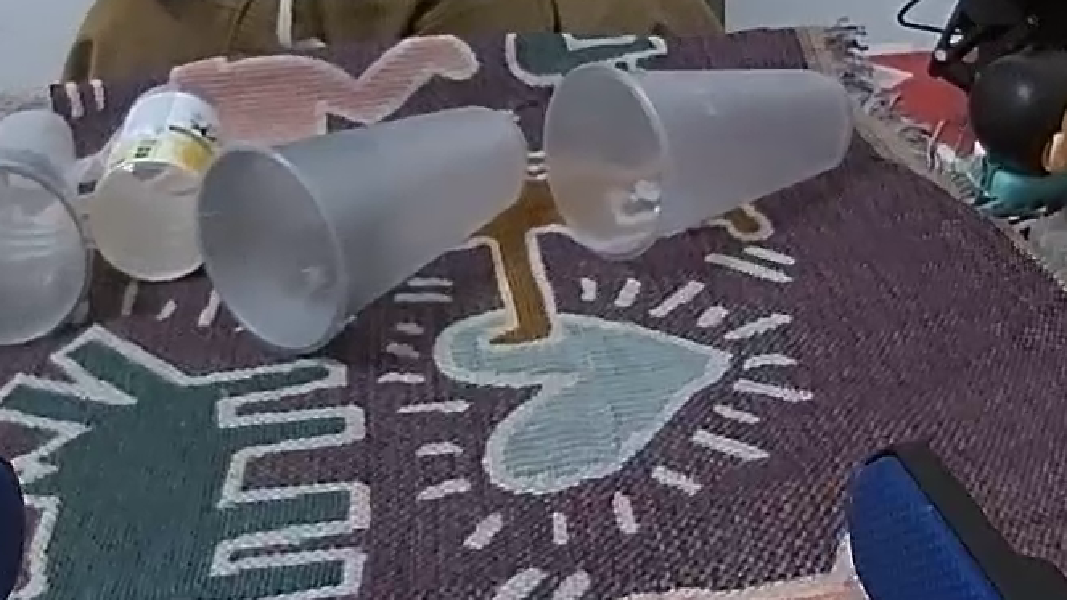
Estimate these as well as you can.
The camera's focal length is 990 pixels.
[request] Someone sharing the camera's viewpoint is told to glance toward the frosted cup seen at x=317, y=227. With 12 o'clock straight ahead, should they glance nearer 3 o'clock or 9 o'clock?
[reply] 9 o'clock
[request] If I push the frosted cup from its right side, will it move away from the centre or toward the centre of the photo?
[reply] Away from the centre
